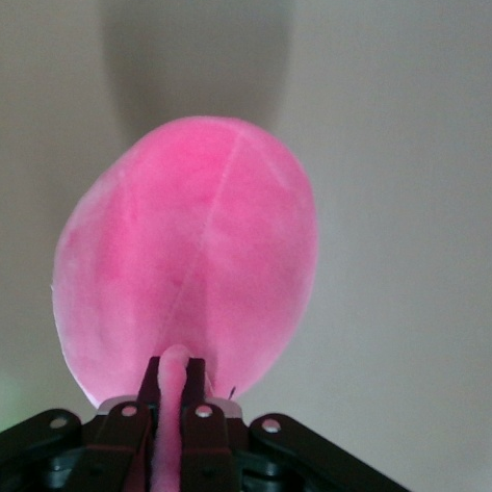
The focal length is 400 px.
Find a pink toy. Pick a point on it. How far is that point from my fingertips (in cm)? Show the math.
Where the fingertips would meet: at (176, 399), depth ≈ 16.4 cm
Pink toy: at (185, 252), depth ≈ 17.2 cm
Ahead = object depth − fingertip depth = 17.2 − 16.4 = 0.8 cm
Right of the fingertips ≈ 0.4 cm
Down from the fingertips ≈ -6.0 cm
Total distance = √(ahead² + right² + down²) = √(0.8² + 0.4² + (-6.0)²) = 6.1 cm
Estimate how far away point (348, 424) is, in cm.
55.6
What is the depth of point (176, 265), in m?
0.170
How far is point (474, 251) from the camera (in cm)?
39.1
